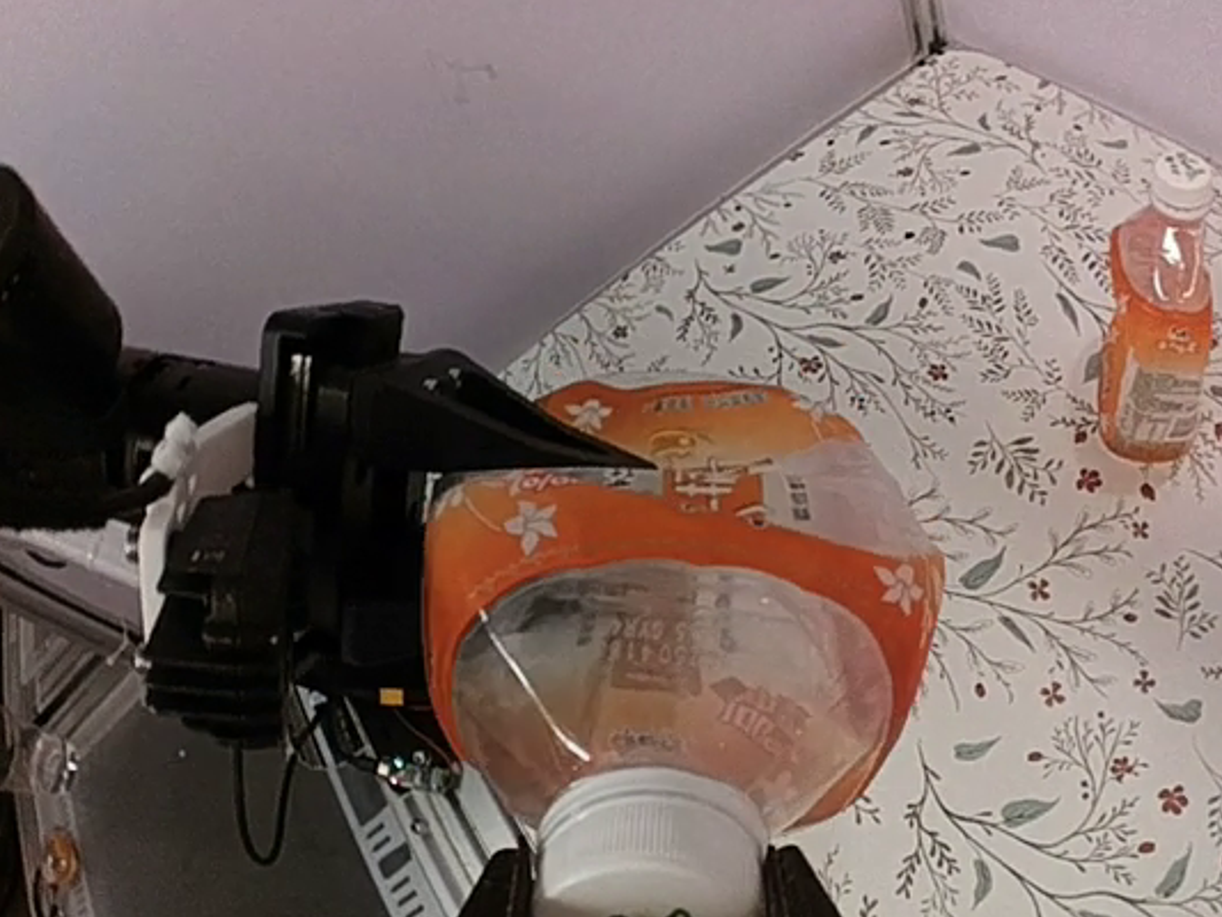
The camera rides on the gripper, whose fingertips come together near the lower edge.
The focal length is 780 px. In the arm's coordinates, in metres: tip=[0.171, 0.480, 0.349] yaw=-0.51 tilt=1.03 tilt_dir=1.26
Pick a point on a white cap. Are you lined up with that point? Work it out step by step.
White cap: pixel (647, 892)
Going straight down, the gripper lands at: (649, 881)
Error right in the picture ≈ 0.005 m
Error up in the picture ≈ -0.003 m
Picture right, in the arm's axes = (cos(yaw), sin(yaw)) = (cos(-0.51), sin(-0.51)) = (0.873, -0.488)
Picture up, in the arm's axes = (-sin(yaw), cos(yaw)) = (0.488, 0.873)
Move = error right × picture right + error up × picture up = 0.005 × (0.873, -0.488) + (-0.003) × (0.488, 0.873) = (0.003, -0.005) m
New position = tip + move = (0.171, 0.480) + (0.003, -0.005) = (0.174, 0.475) m
Distance to move = √(0.003² + (-0.005)²) = 0.006 m
Lined up (within 0.02 m)? 0.006 < 0.02, so yes
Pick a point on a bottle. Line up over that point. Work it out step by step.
Bottle: pixel (1156, 347)
Going straight down, the gripper lands at: (649, 881)
Error right in the picture ≈ 0.193 m
Error up in the picture ≈ 0.211 m
Picture right, in the arm's axes = (cos(yaw), sin(yaw)) = (cos(-0.51), sin(-0.51)) = (0.873, -0.488)
Picture up, in the arm's axes = (-sin(yaw), cos(yaw)) = (0.488, 0.873)
Move = error right × picture right + error up × picture up = 0.193 × (0.873, -0.488) + 0.211 × (0.488, 0.873) = (0.271, 0.090) m
New position = tip + move = (0.171, 0.480) + (0.271, 0.090) = (0.442, 0.570) m
Distance to move = √(0.271² + 0.090²) = 0.286 m
Lined up before the move (within 0.02 m)? 0.286 ≥ 0.02, so no
